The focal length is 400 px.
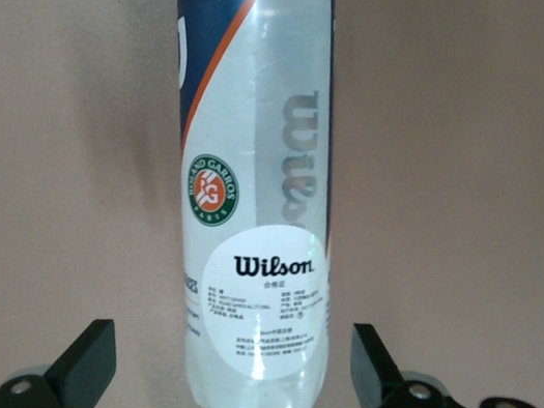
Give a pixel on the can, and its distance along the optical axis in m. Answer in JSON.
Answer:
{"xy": [254, 201], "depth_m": 0.165}

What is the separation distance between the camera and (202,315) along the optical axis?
0.599 feet

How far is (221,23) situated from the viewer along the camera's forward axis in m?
0.156

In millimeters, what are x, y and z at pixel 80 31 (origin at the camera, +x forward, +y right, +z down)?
(211, -104, -94)

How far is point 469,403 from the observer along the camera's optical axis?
28.7 cm

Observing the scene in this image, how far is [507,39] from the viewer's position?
245mm

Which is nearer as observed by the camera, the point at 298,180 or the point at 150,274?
the point at 298,180

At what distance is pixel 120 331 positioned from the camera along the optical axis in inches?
9.58

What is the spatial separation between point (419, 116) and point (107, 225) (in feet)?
0.648

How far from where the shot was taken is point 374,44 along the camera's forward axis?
0.234 meters

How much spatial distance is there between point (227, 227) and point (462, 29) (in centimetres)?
19.0

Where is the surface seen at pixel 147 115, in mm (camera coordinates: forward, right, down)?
(224, -70, -50)

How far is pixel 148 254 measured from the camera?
0.238 m

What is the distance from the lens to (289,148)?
0.163m

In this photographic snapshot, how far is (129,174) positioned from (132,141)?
0.063 feet

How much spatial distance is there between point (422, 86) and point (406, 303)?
0.139 metres

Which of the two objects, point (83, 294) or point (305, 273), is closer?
point (305, 273)

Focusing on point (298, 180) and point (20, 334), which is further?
point (20, 334)
